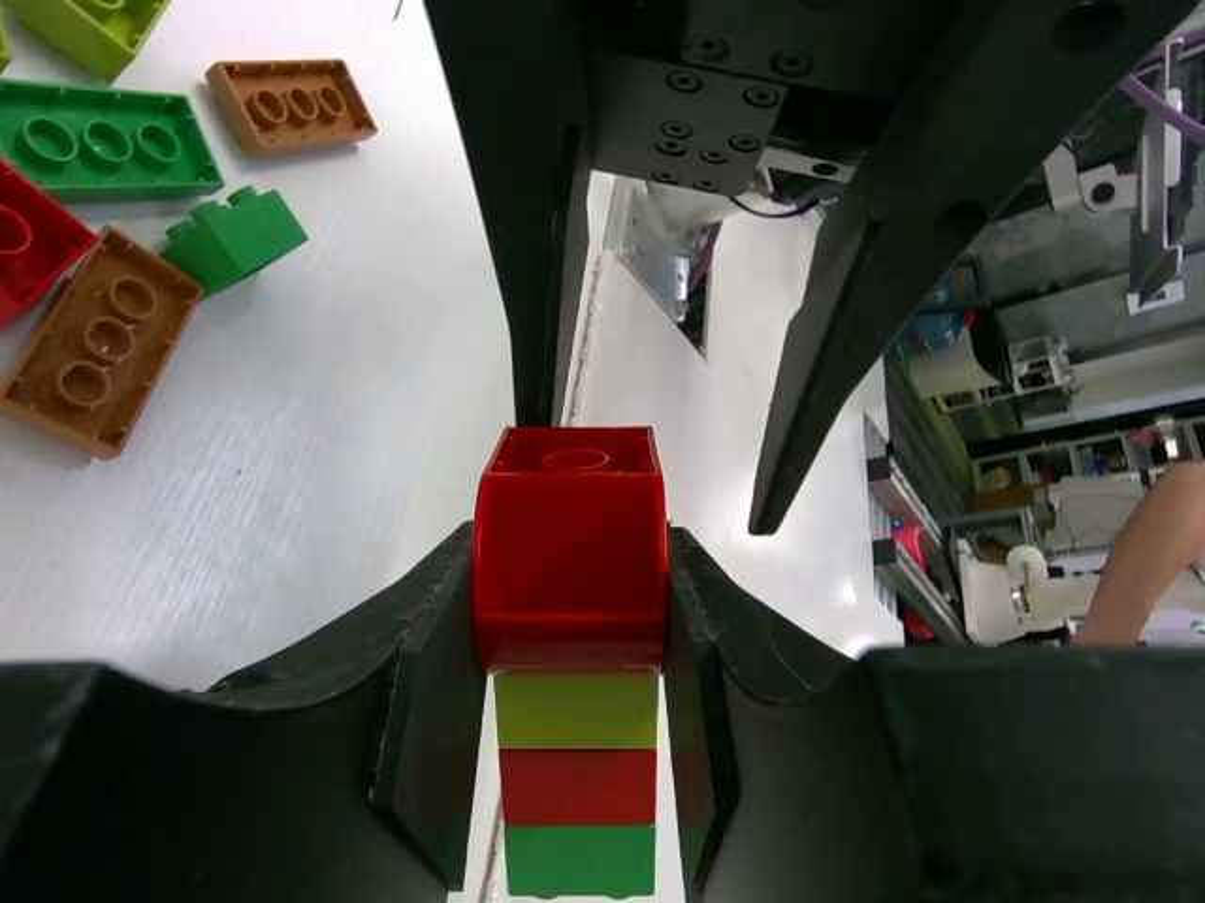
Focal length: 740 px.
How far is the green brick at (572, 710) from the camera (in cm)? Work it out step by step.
Actual span ≈ 3.0 cm
Edge pixels: (498, 710), (656, 710)
Apparent span = 656 − 498 = 158 px
Distance = focal length × actual span ÷ apparent span = 740 × 3.0 ÷ 158 = 14.1 cm
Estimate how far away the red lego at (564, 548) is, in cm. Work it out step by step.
Actual span ≈ 3.3 cm
Edge pixels: (473, 548), (667, 548)
Apparent span = 667 − 473 = 194 px
Distance = focal length × actual span ÷ apparent span = 740 × 3.3 ÷ 194 = 12.6 cm
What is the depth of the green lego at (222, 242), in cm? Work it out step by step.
Actual span ≈ 3.9 cm
Edge pixels: (181, 268), (285, 204)
Apparent span = √((285 − 181)² + (268 − 204)²) = 122 px
Distance = focal length × actual span ÷ apparent span = 740 × 3.9 ÷ 122 = 23.7 cm
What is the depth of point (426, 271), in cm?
34.1
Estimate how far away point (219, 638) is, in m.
0.231
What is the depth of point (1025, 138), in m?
0.107
